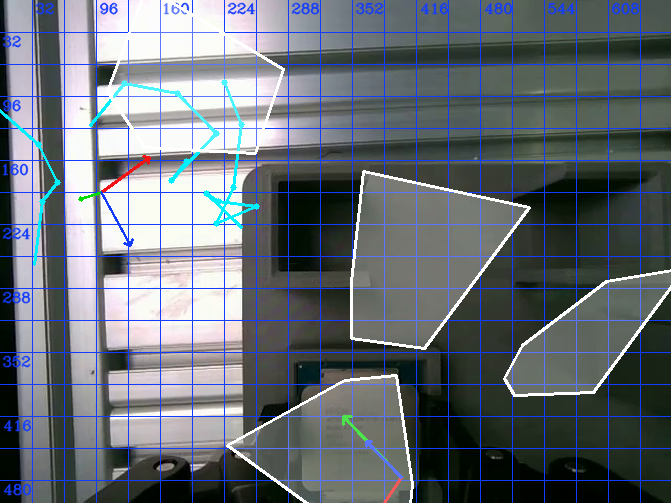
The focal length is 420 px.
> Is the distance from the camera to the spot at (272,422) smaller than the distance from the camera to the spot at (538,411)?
Yep
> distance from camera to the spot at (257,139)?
I'd say 6.8 inches.
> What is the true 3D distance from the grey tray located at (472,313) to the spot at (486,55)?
Around 4.3 inches, point to point.
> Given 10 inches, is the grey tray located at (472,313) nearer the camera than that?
Yep
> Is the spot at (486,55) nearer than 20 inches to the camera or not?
Yep
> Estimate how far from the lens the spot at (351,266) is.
6.5 inches or so.
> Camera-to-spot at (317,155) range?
It's roughly 6.9 inches from the lens.
